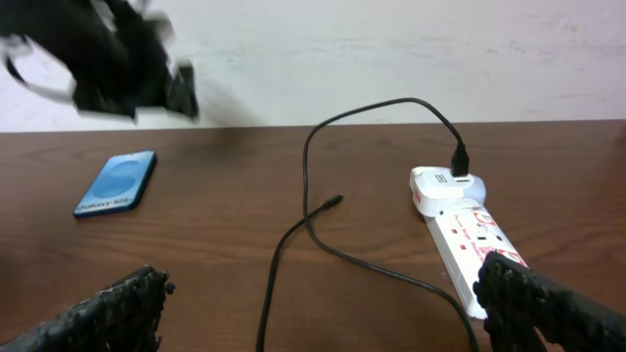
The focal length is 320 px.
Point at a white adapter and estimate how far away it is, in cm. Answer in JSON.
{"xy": [448, 197], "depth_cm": 32.6}
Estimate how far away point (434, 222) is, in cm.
33.4
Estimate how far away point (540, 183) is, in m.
0.420
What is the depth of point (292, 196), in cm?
41.8
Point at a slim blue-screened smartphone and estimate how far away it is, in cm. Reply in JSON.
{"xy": [118, 186], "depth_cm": 43.2}
